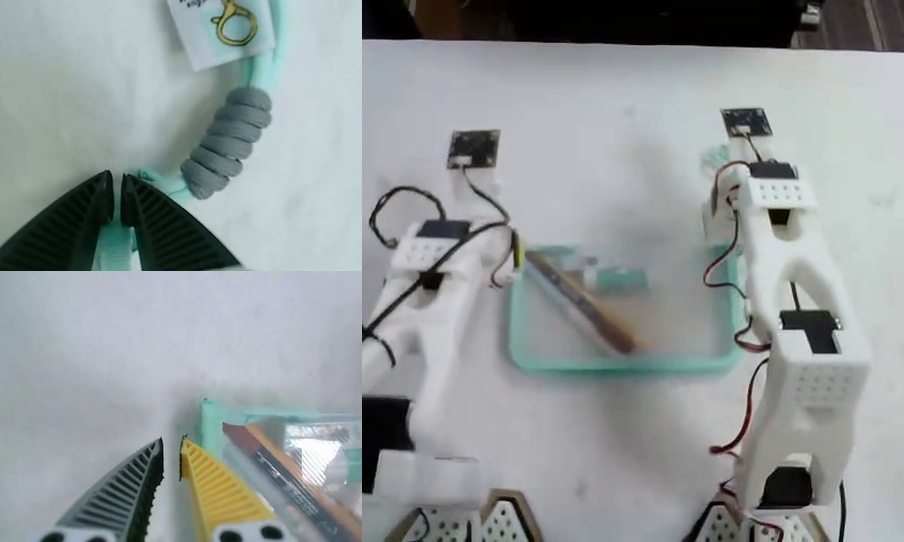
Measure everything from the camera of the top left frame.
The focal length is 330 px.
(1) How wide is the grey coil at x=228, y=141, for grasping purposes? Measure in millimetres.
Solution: 17 millimetres
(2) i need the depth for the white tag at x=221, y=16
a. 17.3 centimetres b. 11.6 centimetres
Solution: b
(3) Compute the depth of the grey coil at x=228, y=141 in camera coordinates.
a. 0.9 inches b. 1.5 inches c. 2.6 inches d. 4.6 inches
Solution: d
